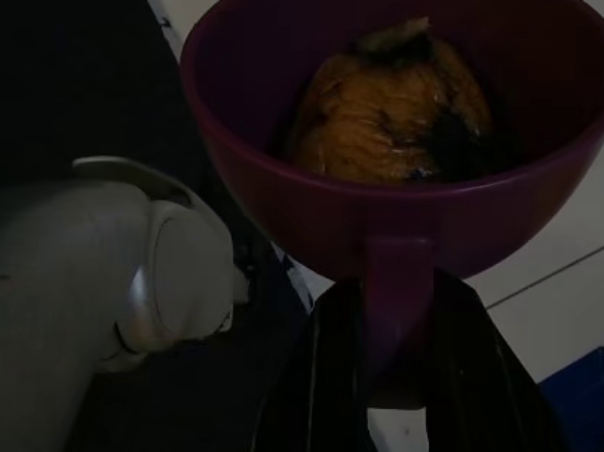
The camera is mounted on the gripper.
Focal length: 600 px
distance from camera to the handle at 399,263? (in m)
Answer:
0.095
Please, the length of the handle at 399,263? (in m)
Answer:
0.026
